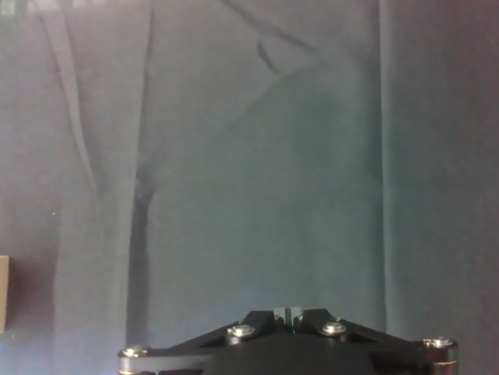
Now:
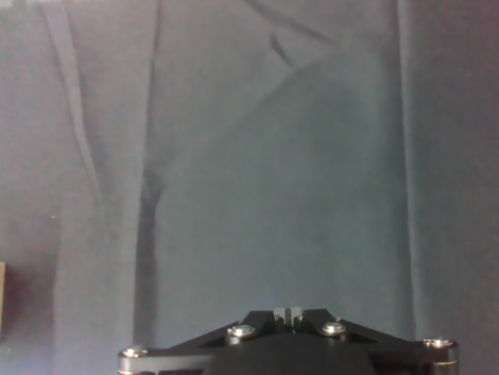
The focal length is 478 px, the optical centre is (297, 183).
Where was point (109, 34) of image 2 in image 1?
[105, 42]
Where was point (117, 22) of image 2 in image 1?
[112, 30]
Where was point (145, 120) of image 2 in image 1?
[139, 124]
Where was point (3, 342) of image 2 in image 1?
[8, 329]
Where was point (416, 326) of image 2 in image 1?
[389, 321]
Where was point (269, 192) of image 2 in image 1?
[253, 193]
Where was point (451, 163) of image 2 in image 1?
[425, 166]
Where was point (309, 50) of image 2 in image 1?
[294, 58]
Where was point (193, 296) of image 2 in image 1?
[182, 289]
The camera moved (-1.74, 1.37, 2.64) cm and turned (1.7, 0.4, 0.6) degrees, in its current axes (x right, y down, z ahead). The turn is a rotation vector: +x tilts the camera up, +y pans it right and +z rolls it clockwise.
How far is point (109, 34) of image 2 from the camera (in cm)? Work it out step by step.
In image 1: (105, 42)
Lens distortion: small
With the camera's turn undone = (105, 42) rotated by (-1.7, -0.4, -0.6) degrees = (101, 59)
Shift in y = 59 - 34 = 25 px
Pixels from centre = 59 - 183 = -124 px
Depth = (focal length * move down - pixels from centre * move ahead) / shift = (478 * 1.37 - (-124) * 2.64) / 25 = (654.86 - (-327.36)) / 25 = 982.22 / 25 = 39.3 cm
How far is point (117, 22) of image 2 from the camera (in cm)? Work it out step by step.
In image 1: (112, 30)
Lens distortion: small
With the camera's turn undone = (112, 30) rotated by (-1.7, -0.4, -0.6) degrees = (108, 47)
Shift in y = 47 - 22 = 25 px
Pixels from centre = 47 - 183 = -136 px
Depth = (focal length * move down - pixels from centre * move ahead) / shift = (478 * 1.37 - (-136) * 2.64) / 25 = (654.86 - (-359.04)) / 25 = 1013.9 / 25 = 40.6 cm
